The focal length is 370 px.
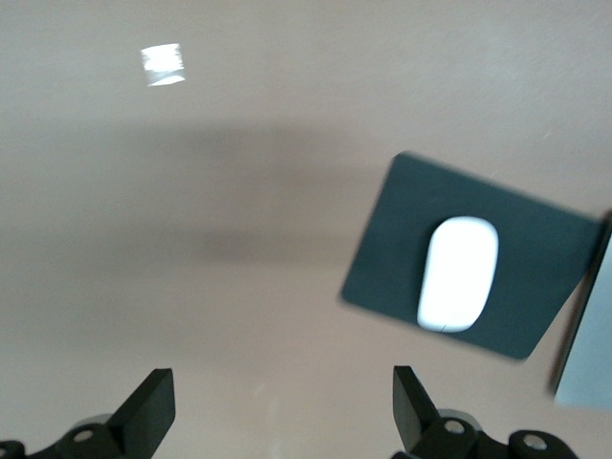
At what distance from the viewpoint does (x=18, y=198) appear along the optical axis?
369mm

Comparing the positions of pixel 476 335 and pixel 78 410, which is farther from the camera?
pixel 78 410

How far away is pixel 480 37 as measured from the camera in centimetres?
28.6

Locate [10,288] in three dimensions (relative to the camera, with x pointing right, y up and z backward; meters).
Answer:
(-0.331, -0.061, -0.407)

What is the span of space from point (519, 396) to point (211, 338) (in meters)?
0.34

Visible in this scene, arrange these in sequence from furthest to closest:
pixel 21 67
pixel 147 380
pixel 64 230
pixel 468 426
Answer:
1. pixel 64 230
2. pixel 21 67
3. pixel 147 380
4. pixel 468 426

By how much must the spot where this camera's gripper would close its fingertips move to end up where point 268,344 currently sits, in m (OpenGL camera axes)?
(-0.034, -0.058, -0.237)

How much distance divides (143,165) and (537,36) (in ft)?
1.14

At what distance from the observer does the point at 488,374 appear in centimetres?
38.9

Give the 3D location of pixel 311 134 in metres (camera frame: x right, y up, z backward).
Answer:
(0.002, 0.086, -0.322)

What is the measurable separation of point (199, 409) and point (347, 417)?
177 millimetres

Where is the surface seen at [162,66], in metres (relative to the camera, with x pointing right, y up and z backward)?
(-0.125, 0.143, -0.314)

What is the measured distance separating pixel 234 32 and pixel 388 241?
0.23 metres

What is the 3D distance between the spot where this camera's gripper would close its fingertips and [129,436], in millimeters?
67

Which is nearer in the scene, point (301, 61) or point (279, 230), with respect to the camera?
point (301, 61)

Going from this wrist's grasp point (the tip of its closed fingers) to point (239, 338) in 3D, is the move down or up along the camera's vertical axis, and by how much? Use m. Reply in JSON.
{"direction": "down", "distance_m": 0.052}

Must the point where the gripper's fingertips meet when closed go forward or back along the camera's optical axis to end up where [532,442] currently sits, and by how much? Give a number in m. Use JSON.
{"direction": "back", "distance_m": 0.070}

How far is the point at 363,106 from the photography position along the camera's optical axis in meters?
0.31

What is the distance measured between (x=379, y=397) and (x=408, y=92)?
31.8cm

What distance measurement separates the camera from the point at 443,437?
99 mm

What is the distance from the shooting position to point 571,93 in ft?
0.96

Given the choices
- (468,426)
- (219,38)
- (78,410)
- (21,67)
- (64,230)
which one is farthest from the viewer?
(78,410)

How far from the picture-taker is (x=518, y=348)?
0.38 meters

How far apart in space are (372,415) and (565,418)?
0.678ft

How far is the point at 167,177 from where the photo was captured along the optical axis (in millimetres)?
347

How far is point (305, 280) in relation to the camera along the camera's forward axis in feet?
1.22

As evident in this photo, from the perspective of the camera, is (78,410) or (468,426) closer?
(468,426)
